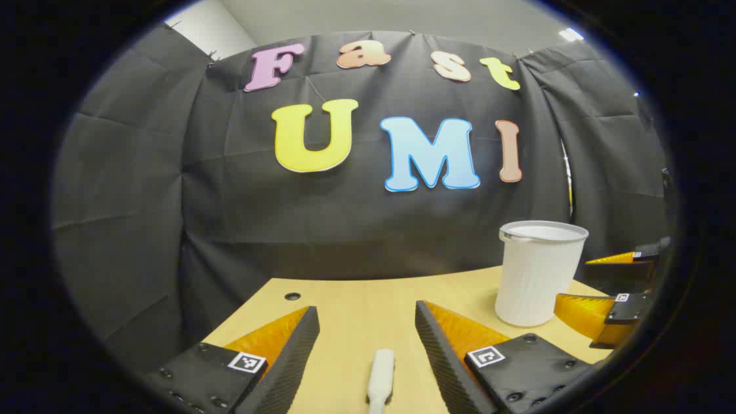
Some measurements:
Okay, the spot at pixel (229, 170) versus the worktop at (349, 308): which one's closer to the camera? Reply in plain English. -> Depth-wise, of the spot at pixel (229, 170) and the worktop at (349, 308), the nearer is the worktop at (349, 308).
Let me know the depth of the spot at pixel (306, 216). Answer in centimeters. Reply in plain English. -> In camera coordinates, the spot at pixel (306, 216) has a depth of 74.5 cm.
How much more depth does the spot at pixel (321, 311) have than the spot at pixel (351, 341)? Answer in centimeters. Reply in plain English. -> With the spot at pixel (351, 341) set to zero depth, the spot at pixel (321, 311) sits at 13.0 cm.
